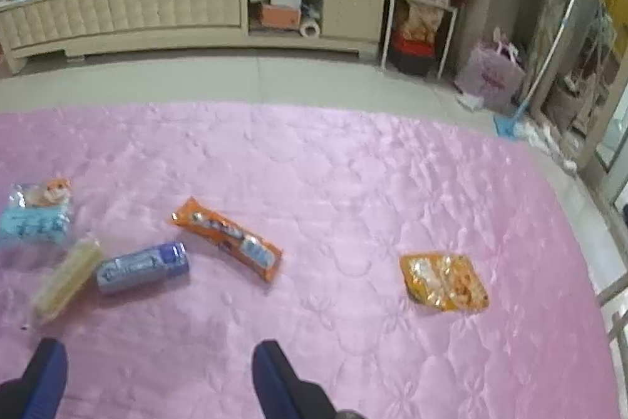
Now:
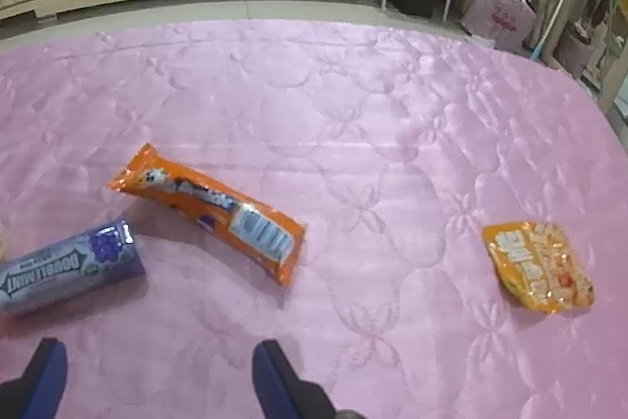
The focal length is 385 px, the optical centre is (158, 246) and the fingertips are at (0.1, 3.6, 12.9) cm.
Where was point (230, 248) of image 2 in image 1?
[238, 261]
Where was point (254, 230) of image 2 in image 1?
[253, 251]
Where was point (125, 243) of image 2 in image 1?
[181, 254]
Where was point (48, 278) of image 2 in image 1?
[134, 271]
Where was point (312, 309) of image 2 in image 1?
[285, 296]
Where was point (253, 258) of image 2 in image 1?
[251, 267]
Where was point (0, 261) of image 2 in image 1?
[102, 260]
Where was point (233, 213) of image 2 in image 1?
[242, 241]
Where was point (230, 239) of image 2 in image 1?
[239, 255]
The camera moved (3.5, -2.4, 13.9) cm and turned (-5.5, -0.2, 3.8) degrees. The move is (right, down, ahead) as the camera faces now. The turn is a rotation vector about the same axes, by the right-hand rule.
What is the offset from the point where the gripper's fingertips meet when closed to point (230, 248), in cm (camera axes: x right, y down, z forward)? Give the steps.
Match in image 1: (238, 261)
Lens distortion: small
Without the rotation = (238, 261) rotated by (5.5, 0.2, -3.8) degrees = (239, 219)
Shift in y = 219 − 248 = -29 px
Pixels from centre = 219 − 246 = -27 px
Depth = (focal length × move down − pixels from centre × move ahead) ÷ shift = (385 × (-2.4) − (-27) × 13.9) ÷ (-29) = (-924 − (-375.3)) ÷ (-29) = -548.7 ÷ (-29) = 18.9 cm
Right of the camera = (x − centre x) × depth ÷ focal length = (230 − 158) × 18.9 ÷ 385 = 3.5 cm
Down from the camera = (y − centre y) × depth ÷ focal length = (248 − 246) × 18.9 ÷ 385 = 0.1 cm
Offset = (right, down, depth) − fingertips = (3.5, 0.1, 18.9) − (0.1, 3.6, 12.9) = (3.4, -3.5, 6.0) cm
Between the fingers? no
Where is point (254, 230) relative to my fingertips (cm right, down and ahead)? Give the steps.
Match in image 1: (253, 251)
Lens distortion: small
Without the rotation = (253, 251) rotated by (5.5, 0.2, -3.8) degrees = (254, 208)
Shift in y = 208 − 230 = -22 px
Pixels from centre = 208 − 246 = -38 px
Depth = (focal length × move down − pixels from centre × move ahead) ÷ shift = (385 × (-2.4) − (-38) × 13.9) ÷ (-22) = (-924 − (-528.2)) ÷ (-22) = -395.8 ÷ (-22) = 18.0 cm
Right of the camera = (x − centre x) × depth ÷ focal length = (254 − 158) × 18.0 ÷ 385 = 4.5 cm
Down from the camera = (y − centre y) × depth ÷ focal length = (230 − 246) × 18.0 ÷ 385 = -0.7 cm
Offset = (right, down, depth) − fingertips = (4.5, -0.7, 18.0) − (0.1, 3.6, 12.9) = (4.4, -4.3, 5.1) cm
Between the fingers? no
